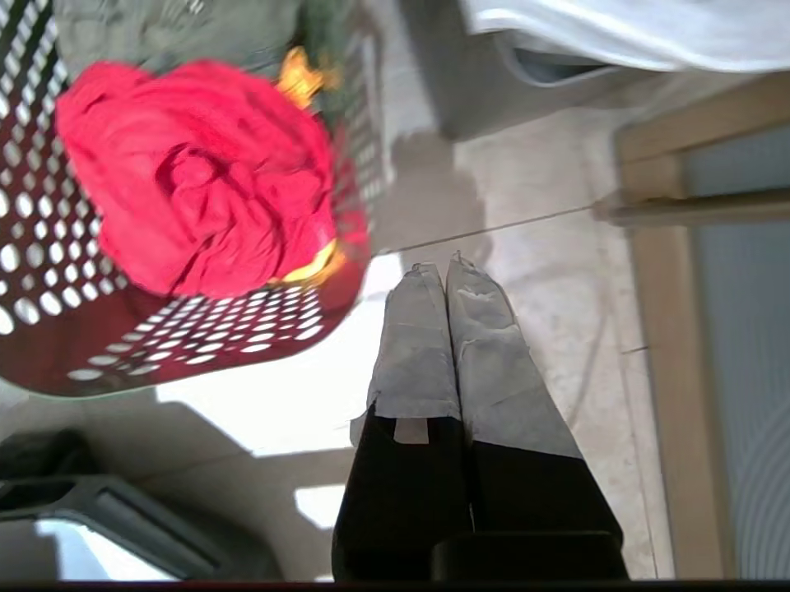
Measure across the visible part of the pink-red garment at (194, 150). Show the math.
True span ≈ 21.8 cm
Endpoints: (194, 62), (196, 293)
Span in the image = √((196 − 194)² + (293 − 62)²) = 231 px
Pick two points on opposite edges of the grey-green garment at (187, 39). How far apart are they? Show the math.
True span ≈ 20.7 cm
Endpoints: (58, 39), (291, 39)
Span in the image = 291 − 58 = 233 px
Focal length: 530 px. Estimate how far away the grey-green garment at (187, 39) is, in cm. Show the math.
Distance from the camera = focal length × true span ÷ span in the image = 530 × 20.7 ÷ 233 = 47.1 cm
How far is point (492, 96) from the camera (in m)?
0.461
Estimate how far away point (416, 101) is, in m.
0.659
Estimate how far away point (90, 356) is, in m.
0.382
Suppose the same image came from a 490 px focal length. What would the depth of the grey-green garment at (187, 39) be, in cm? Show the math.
Distance from the camera = focal length × true span ÷ span in the image = 490 × 20.7 ÷ 233 = 43.5 cm
